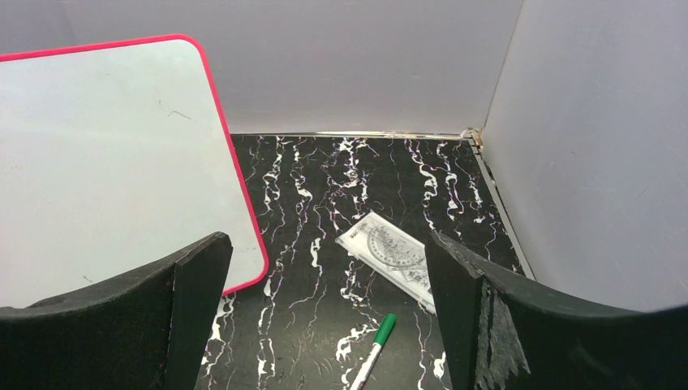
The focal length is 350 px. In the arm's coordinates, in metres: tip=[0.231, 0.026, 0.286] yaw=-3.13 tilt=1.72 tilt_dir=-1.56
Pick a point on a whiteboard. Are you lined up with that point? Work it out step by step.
Whiteboard: pixel (122, 187)
Spot straight below the gripper: below the image
Offset right in the image ≈ -0.212 m
Offset up in the image ≈ 0.173 m
Image right, in the arm's axes = (cos(yaw), sin(yaw)) = (cos(-3.13), sin(-3.13)) = (-1.000, -0.012)
Image up, in the arm's axes = (-sin(yaw), cos(yaw)) = (0.012, -1.000)
Move = offset right × image right + offset up × image up = -0.212 × (-1.000, -0.012) + 0.173 × (0.012, -1.000) = (0.214, -0.170) m
New position = tip + move = (0.231, 0.026) + (0.214, -0.170) = (0.445, -0.144) m
Length of the move = √(0.214² + (-0.170)²) = 0.273 m
Lined up (within 0.02 m)? 0.273 ≥ 0.02, so no
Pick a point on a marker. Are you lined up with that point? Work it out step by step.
Marker: pixel (390, 318)
Spot straight below the gripper: below the image
Offset right in the image ≈ 0.064 m
Offset up in the image ≈ 0.115 m
Image right, in the arm's axes = (cos(yaw), sin(yaw)) = (cos(-3.13), sin(-3.13)) = (-1.000, -0.012)
Image up, in the arm's axes = (-sin(yaw), cos(yaw)) = (0.012, -1.000)
Move = offset right × image right + offset up × image up = 0.064 × (-1.000, -0.012) + 0.115 × (0.012, -1.000) = (-0.063, -0.116) m
New position = tip + move = (0.231, 0.026) + (-0.063, -0.116) = (0.168, -0.090) m
Length of the move = √((-0.063)² + (-0.116)²) = 0.132 m
Lined up (within 0.02 m)? 0.132 ≥ 0.02, so no
